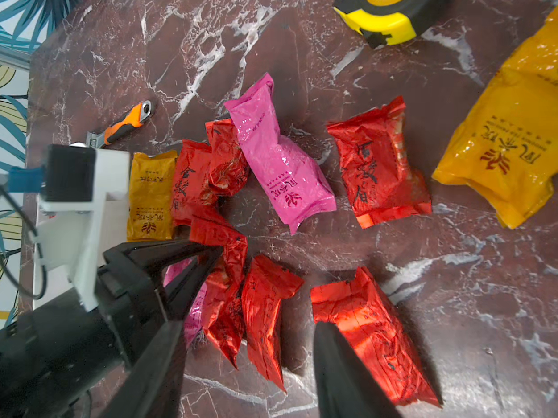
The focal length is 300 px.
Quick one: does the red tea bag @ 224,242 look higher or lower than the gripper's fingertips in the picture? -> Higher
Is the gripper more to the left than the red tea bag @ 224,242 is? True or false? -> False
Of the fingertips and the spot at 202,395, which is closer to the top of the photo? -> The fingertips
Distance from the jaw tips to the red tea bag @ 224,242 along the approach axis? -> 152 millimeters
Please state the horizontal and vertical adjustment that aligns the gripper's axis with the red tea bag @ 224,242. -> 22 millimeters left; 92 millimeters down
